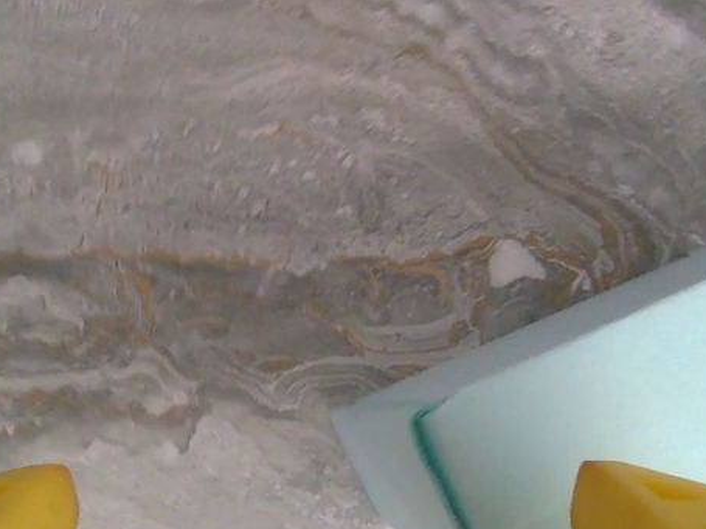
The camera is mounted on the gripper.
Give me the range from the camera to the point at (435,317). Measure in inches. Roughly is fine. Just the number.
9
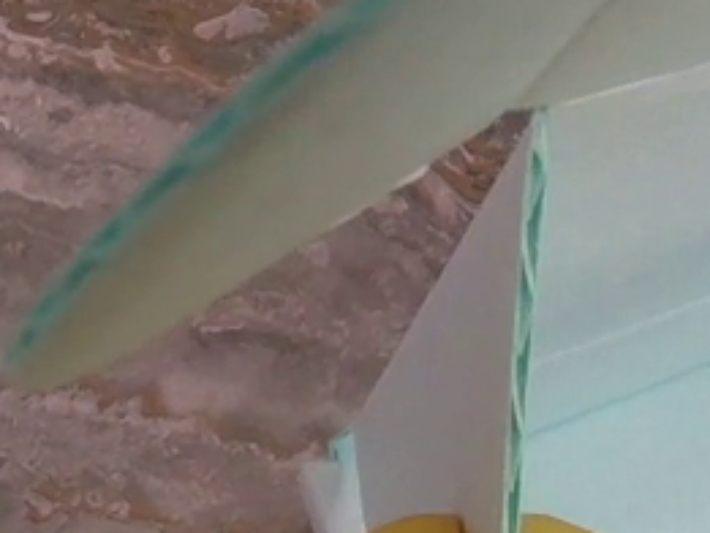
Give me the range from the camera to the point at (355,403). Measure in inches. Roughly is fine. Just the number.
8
